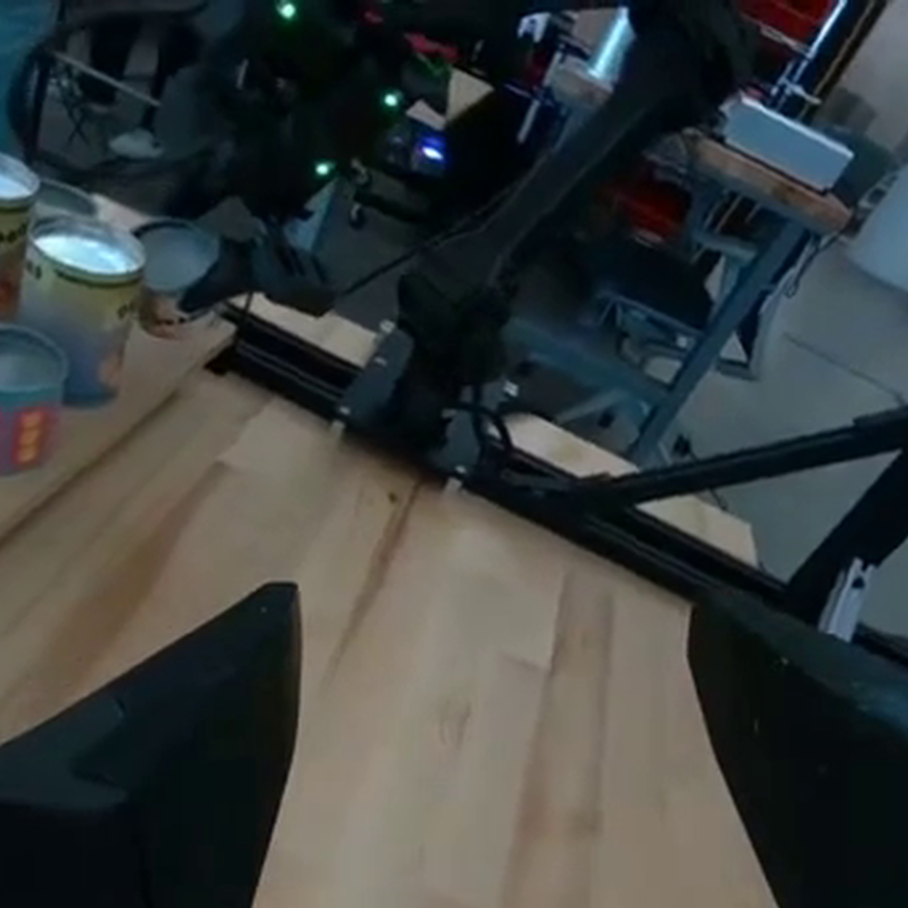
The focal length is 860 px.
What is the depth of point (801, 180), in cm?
217.4
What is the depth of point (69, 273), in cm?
48.5
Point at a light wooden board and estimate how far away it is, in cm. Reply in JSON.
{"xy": [510, 816], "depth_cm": 49.0}
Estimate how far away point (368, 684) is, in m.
0.52
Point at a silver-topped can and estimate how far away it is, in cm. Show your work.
Position in the image: (83, 278)
Opposite edges: (22, 302), (133, 321)
Size in pixels = sqrt((133 - 22)^2 + (321 - 302)^2) = 113 px
True size: about 6.5 cm
Distance from the camera = focal length * true size / size in pixels = 860 * 6.5 / 113 = 49.5 cm
